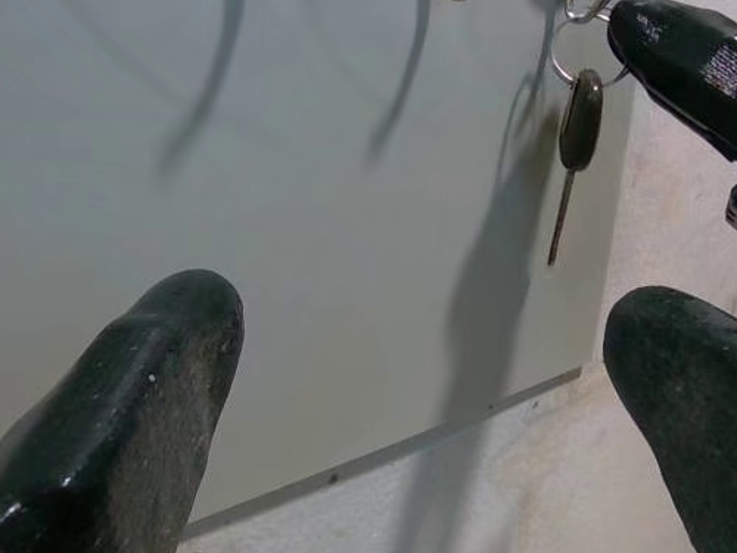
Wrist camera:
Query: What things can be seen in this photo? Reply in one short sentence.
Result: A dark-headed key on a metal ring, a pale flat panel, a lighter surface beside it, and dark gripper fingers are in view.
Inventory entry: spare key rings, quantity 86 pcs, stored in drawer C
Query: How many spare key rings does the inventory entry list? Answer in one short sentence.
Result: The entry lists 86 pcs of spare key rings.
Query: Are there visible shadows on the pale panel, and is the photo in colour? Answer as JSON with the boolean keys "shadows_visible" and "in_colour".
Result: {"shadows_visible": true, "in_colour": true}
Query: Could you estimate how far the spot at pixel (675,238) is from the camera? No need to be exact. Write numbers in words.
Result: thirty-five centimetres
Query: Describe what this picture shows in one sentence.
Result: Dark gripper fingers reach in from the edges of the view while a dark-headed key hangs from a metal ring near a pale panel that has shadows across it.
